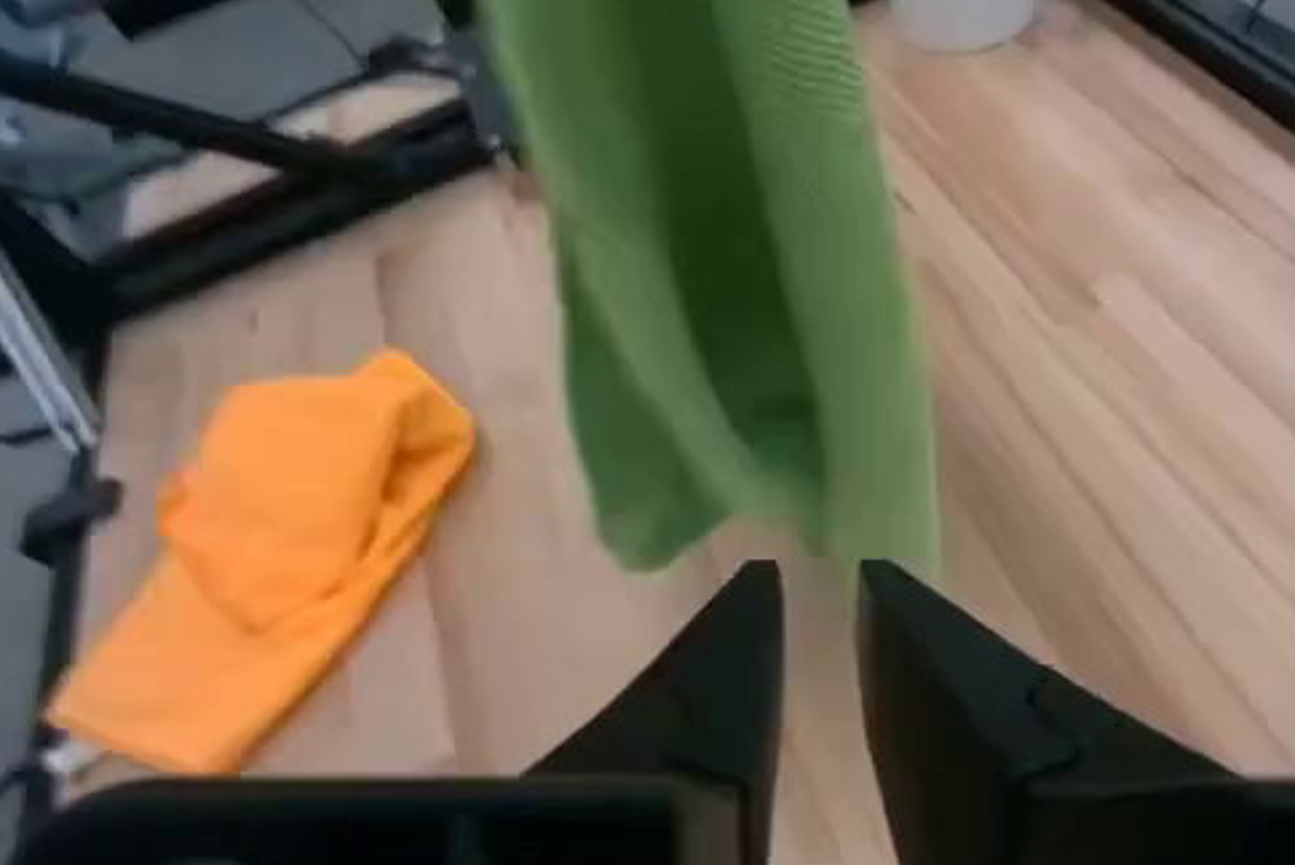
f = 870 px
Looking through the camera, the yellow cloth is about 0.44m away.
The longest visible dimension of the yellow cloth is 0.24m.
